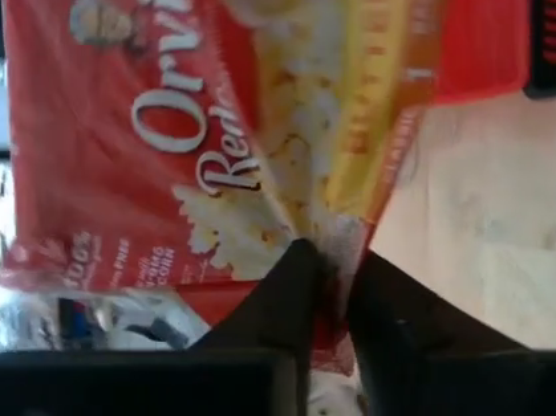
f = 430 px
to get to the red basket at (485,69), which way does the gripper go and how far on each axis
(in cm) No need to be exact. 9 cm right, then 3 cm up, then 13 cm forward
Figure out the distance from the fingertips to the snack packet at (159,122). (in cm) No need to be exact. 6 cm
